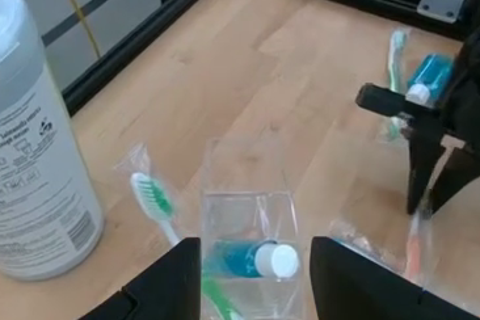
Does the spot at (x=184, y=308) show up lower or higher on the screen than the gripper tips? lower
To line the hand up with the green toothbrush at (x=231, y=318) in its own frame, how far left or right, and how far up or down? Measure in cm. 0.3 centimetres to the right and 16.4 centimetres down
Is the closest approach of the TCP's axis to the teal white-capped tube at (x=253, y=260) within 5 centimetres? nope
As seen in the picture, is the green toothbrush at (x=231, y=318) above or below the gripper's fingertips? below
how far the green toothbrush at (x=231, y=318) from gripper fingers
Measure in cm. approx. 24.4 centimetres
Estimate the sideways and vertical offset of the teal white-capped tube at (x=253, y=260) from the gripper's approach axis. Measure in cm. 1.8 centimetres to the right and 10.7 centimetres down
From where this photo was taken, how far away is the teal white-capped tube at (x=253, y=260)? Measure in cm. approx. 30.9 centimetres
